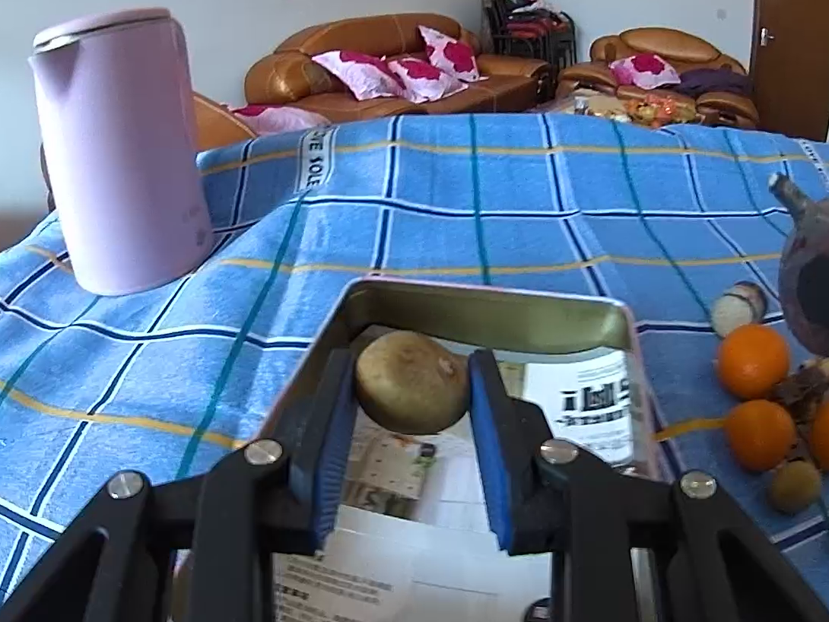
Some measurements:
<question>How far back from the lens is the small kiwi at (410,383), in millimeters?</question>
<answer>103mm.</answer>
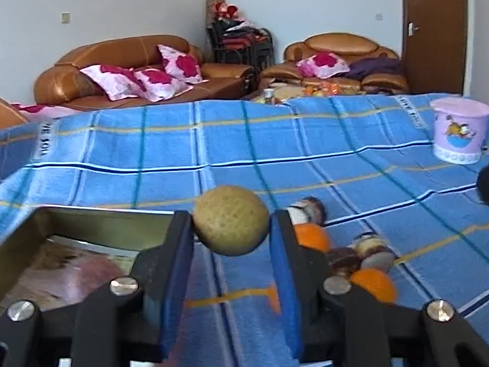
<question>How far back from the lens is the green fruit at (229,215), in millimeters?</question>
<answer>112mm.</answer>
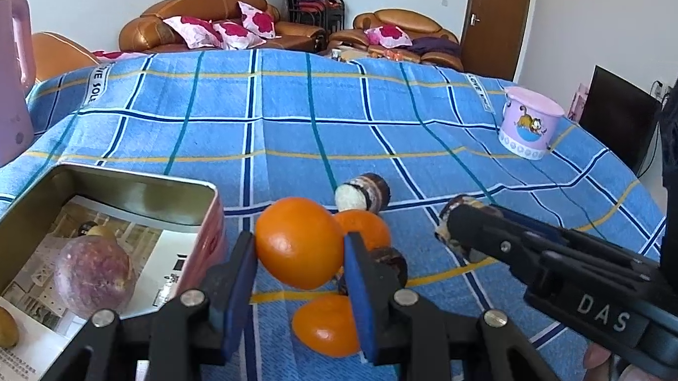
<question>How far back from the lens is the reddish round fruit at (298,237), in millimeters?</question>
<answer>110mm.</answer>
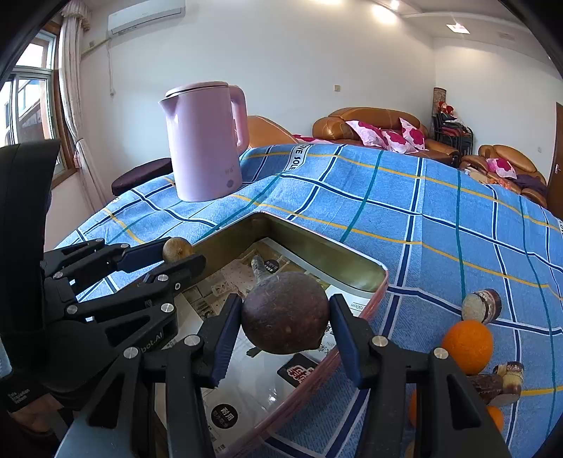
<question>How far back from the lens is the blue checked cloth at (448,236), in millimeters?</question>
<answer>234mm.</answer>
